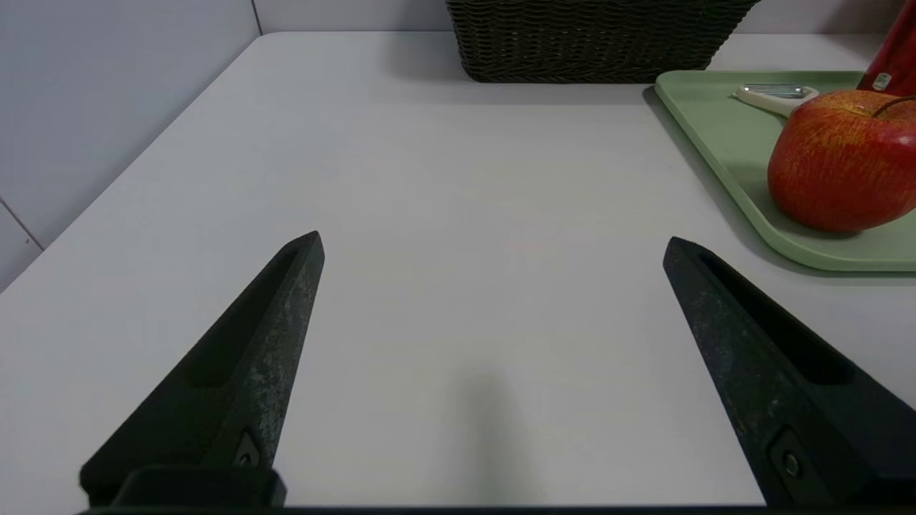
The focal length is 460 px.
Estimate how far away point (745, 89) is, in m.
0.41
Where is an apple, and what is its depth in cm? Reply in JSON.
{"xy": [841, 177], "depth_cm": 24.2}
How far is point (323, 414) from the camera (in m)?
0.19
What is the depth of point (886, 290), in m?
0.24
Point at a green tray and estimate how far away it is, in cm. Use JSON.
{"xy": [733, 131], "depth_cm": 36.9}
